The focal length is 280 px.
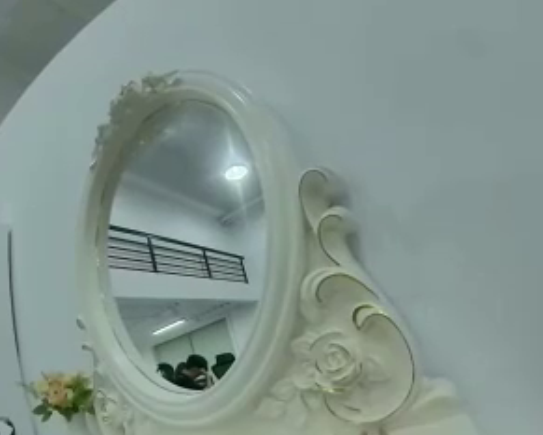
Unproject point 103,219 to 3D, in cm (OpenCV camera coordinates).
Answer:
(-39.0, -1.5, 62.4)

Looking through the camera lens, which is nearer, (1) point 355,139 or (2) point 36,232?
(1) point 355,139

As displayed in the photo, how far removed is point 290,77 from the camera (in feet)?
1.528

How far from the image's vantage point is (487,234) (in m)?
0.277

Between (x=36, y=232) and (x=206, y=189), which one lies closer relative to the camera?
(x=206, y=189)

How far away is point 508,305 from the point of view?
243mm

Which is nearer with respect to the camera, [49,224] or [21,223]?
[49,224]

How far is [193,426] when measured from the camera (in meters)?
0.335

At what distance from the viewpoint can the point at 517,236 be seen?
261 millimetres

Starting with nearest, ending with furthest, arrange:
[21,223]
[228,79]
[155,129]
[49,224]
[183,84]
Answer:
[228,79], [183,84], [155,129], [49,224], [21,223]

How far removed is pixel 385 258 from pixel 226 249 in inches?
9.71

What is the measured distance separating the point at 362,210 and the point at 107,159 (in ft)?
1.875

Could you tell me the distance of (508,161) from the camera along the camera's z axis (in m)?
0.289

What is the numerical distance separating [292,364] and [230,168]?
1.053 feet

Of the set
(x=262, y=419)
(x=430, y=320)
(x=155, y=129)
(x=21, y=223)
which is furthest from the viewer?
(x=21, y=223)

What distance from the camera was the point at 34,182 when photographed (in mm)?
1028

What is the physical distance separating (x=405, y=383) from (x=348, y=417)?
0.255 ft

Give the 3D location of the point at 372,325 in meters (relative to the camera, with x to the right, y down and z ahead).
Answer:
(0.109, 0.111, 0.274)

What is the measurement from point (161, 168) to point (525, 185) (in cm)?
59.5

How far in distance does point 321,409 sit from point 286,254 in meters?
0.192

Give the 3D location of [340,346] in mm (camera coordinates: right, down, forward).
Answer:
(75, 133, 271)

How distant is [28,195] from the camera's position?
103.8cm

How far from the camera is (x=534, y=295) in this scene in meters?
0.233
